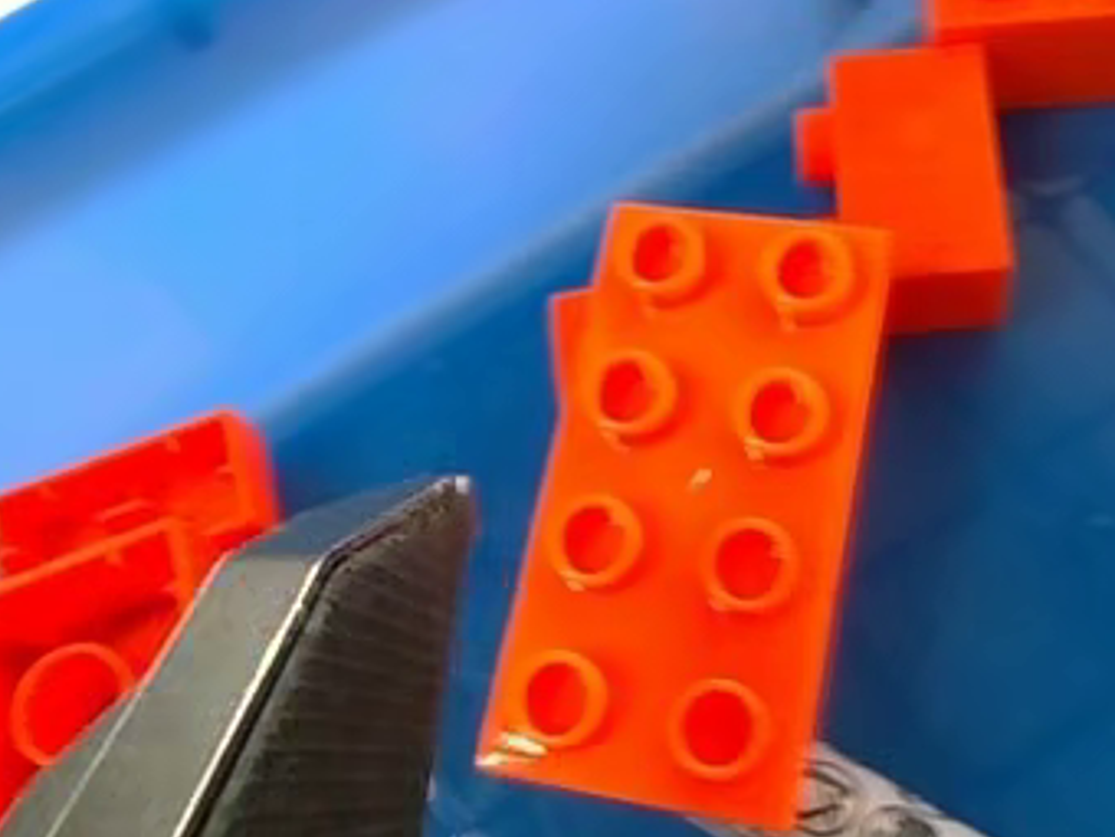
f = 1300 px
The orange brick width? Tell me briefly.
0.031 m, roughly.

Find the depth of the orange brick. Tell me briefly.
Approximately 0.129 m.

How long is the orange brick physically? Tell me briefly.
About 0.062 m, I think.

